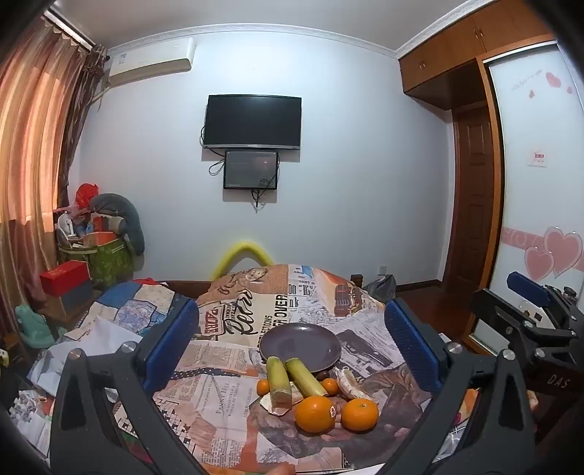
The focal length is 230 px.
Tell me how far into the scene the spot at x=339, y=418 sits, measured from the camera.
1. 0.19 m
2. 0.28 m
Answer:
2.
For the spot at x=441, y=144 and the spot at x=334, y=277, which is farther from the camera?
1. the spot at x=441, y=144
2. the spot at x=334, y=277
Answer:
1.
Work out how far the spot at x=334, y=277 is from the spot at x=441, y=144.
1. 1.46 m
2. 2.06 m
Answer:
2.
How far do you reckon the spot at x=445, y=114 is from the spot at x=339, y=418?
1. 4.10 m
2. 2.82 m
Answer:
2.
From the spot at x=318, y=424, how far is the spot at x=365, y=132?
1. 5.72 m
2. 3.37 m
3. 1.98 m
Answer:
3.
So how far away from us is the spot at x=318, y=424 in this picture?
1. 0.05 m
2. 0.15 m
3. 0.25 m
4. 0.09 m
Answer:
3.
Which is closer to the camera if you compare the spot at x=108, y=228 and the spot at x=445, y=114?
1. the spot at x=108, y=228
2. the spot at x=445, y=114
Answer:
1.
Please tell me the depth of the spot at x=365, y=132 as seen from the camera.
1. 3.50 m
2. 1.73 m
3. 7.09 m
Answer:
2.
